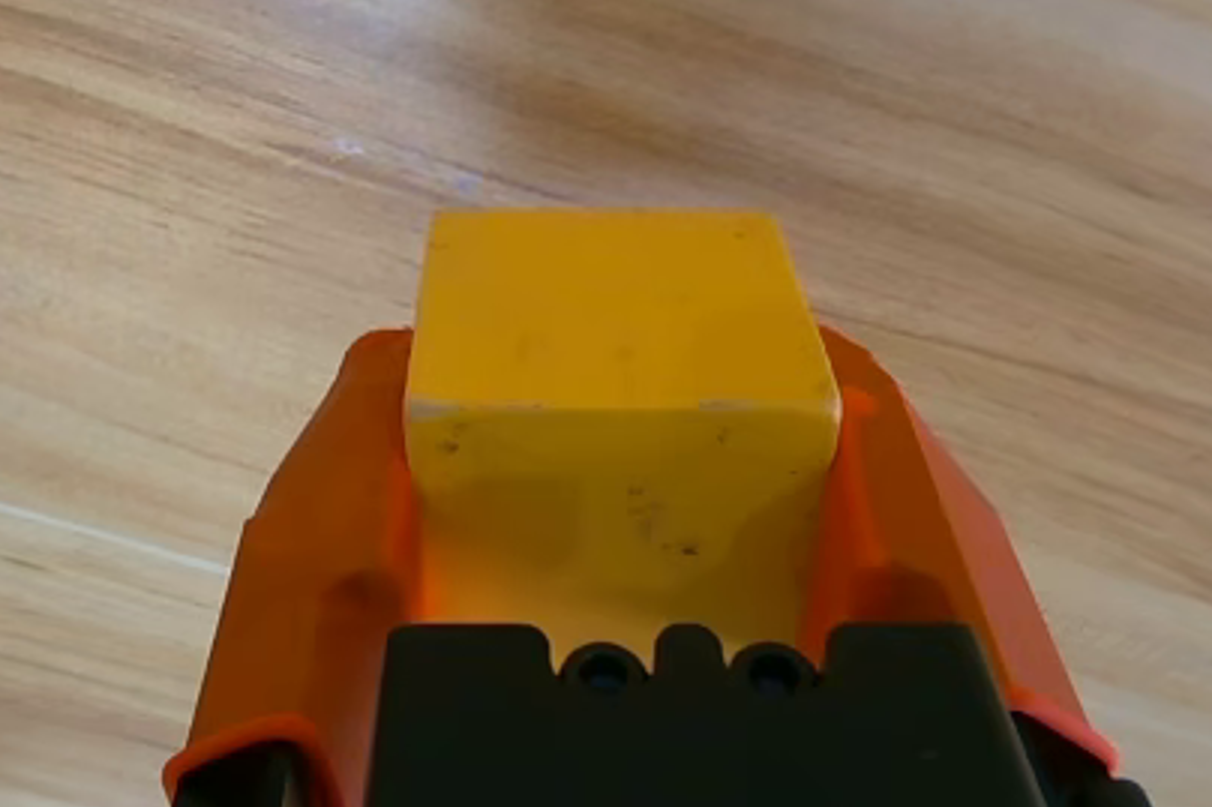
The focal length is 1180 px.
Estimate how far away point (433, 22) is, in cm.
18.2
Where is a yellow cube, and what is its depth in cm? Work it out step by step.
Pixel: (625, 406)
Edge pixels: (406, 433), (835, 433)
Span in the image = 835 - 406 = 429 px
Real span ≈ 4.1 cm
Depth = focal length × real span / span in the image = 1180 × 4.1 / 429 = 11.3 cm
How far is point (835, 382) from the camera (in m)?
0.114
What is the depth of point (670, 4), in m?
0.180
